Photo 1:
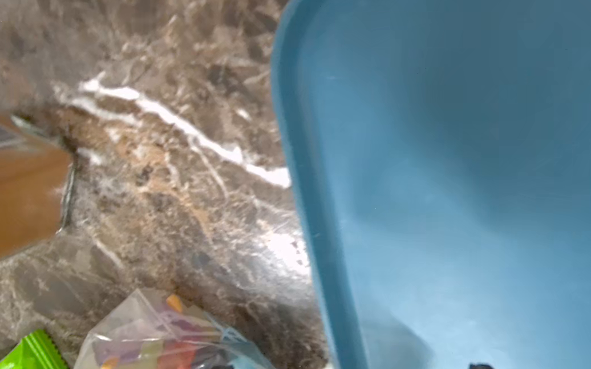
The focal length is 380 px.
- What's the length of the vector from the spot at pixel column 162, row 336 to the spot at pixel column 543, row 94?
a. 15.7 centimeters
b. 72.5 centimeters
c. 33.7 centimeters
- a
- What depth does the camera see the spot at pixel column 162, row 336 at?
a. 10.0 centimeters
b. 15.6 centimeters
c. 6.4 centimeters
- b
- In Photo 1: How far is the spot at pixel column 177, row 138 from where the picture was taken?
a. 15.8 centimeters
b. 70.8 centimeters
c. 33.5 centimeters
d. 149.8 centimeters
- a
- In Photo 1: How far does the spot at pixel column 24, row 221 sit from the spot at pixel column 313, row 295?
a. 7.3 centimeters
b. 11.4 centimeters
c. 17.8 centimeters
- b
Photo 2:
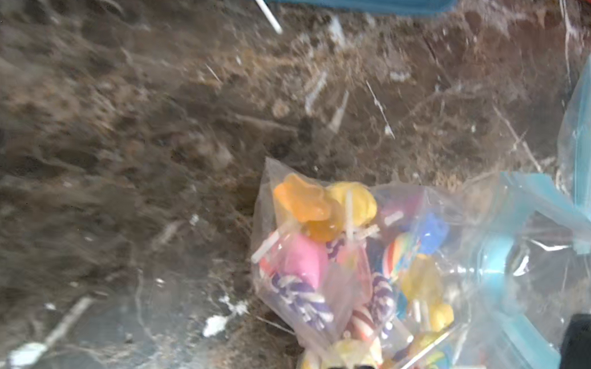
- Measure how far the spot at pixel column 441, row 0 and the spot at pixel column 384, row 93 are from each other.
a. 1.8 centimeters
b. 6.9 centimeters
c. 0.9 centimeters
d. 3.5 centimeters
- b
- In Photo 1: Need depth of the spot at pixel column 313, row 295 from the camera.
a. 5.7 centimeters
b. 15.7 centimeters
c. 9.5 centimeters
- b
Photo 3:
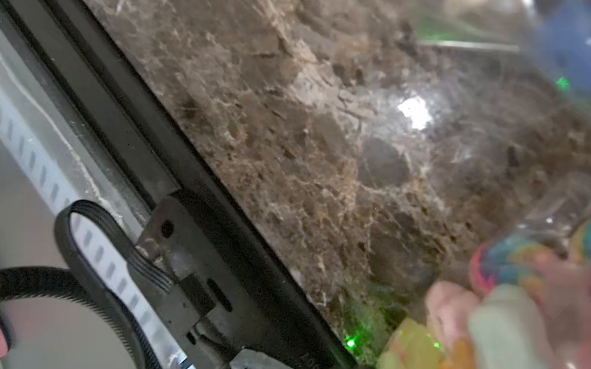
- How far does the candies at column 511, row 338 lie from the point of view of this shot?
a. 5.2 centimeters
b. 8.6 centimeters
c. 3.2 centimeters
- b
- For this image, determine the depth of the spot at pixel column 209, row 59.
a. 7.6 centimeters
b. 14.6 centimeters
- b
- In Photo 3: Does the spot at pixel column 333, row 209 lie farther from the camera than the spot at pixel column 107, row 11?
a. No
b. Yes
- a
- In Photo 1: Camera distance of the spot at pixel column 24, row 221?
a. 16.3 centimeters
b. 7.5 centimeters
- a
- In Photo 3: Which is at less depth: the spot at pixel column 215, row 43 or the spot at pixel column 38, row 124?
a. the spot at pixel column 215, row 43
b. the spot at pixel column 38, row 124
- a
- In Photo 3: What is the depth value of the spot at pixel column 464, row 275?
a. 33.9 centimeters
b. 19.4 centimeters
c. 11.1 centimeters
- c
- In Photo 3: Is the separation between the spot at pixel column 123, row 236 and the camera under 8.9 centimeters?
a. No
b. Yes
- a
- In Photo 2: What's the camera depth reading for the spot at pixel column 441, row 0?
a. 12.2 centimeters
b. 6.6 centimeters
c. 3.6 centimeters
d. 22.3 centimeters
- d
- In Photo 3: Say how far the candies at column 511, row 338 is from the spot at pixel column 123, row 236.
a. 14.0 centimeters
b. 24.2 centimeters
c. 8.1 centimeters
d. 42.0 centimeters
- a
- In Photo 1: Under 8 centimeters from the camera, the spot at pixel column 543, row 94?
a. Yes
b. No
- b
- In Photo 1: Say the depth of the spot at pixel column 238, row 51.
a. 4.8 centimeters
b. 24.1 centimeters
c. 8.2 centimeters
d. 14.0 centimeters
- d
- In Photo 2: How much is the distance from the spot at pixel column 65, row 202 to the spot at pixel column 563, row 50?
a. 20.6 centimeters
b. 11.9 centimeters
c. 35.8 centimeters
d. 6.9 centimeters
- c
